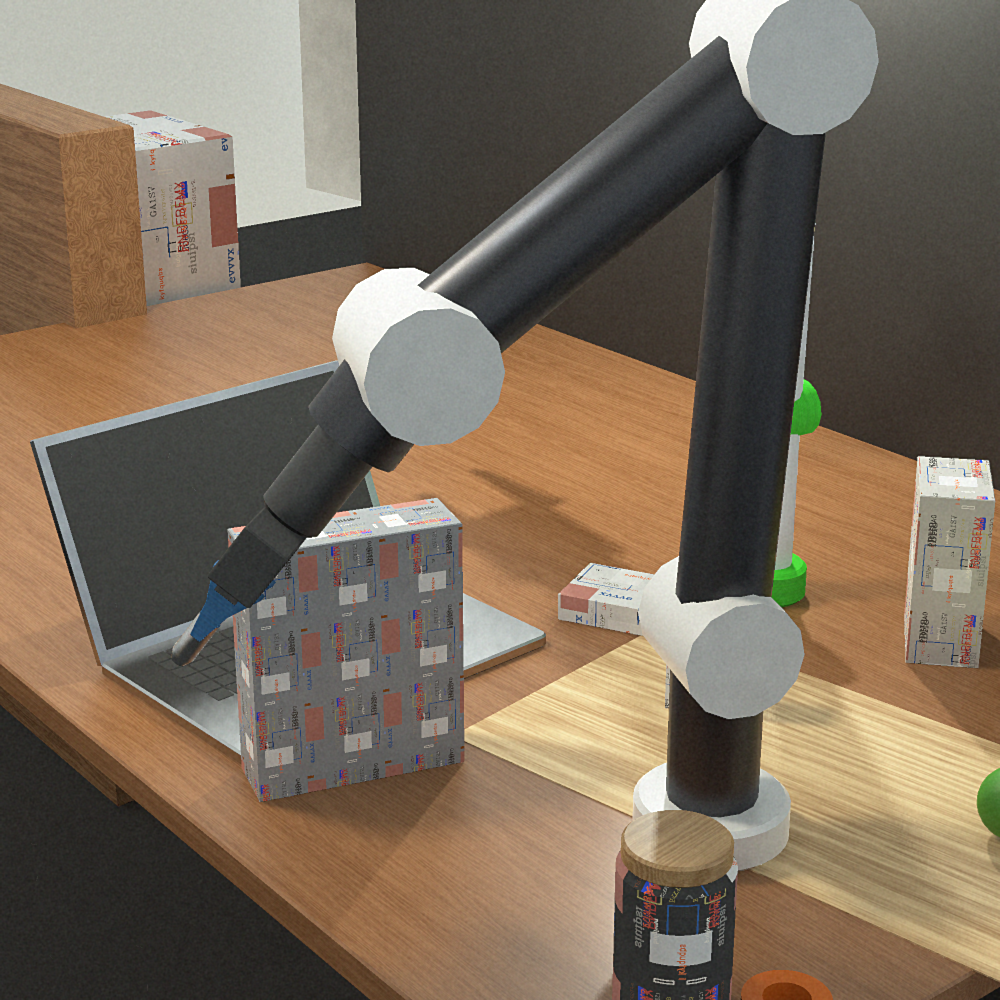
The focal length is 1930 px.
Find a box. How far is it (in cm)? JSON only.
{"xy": [355, 654], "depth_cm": 150.1}
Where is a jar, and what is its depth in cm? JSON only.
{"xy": [674, 908], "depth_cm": 119.3}
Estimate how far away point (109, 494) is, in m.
1.739
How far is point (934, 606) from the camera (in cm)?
171.2
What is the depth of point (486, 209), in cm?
273.8
